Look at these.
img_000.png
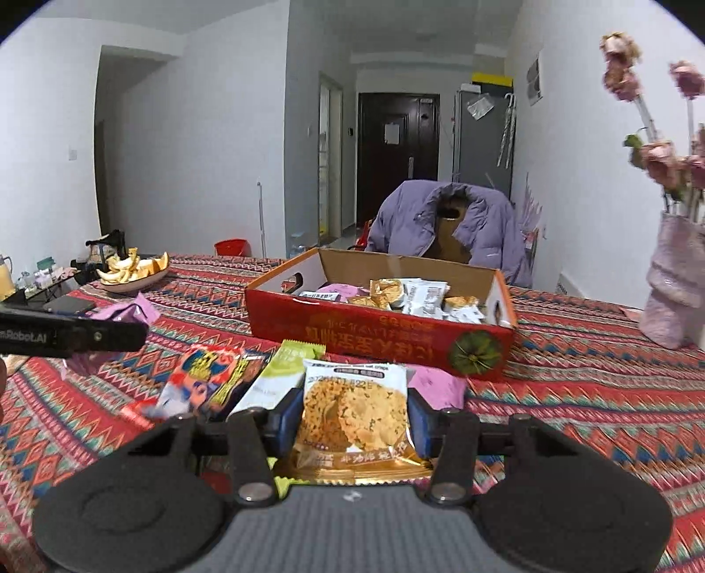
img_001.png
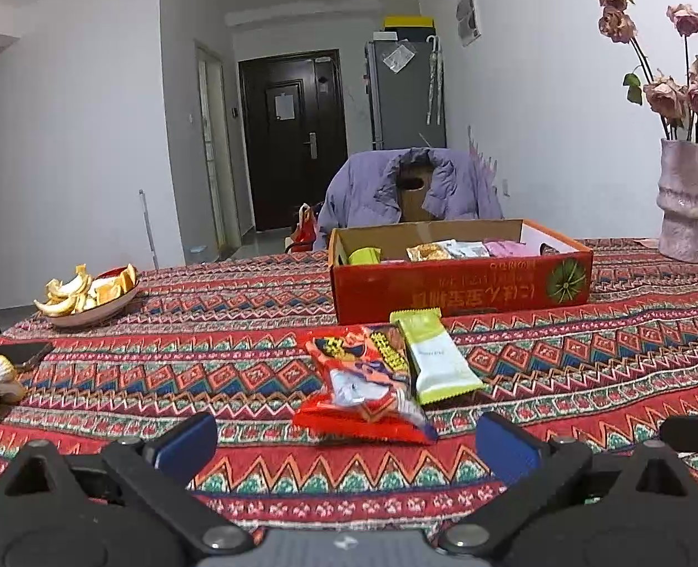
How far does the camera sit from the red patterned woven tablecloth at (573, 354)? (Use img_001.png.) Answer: 0.367 meters.
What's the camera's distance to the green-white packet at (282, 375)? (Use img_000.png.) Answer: 0.325 meters.
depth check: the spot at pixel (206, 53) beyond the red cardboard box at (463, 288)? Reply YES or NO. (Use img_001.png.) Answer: YES.
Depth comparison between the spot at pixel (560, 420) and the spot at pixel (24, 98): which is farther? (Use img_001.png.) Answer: The spot at pixel (24, 98).
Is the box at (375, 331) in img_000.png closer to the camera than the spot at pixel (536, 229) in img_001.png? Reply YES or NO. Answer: YES.
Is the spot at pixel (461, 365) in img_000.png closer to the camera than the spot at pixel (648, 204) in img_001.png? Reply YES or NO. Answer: YES.
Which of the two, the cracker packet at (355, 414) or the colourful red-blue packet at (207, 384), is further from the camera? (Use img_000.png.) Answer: The colourful red-blue packet.
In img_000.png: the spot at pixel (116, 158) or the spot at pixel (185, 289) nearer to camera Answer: The spot at pixel (185, 289).
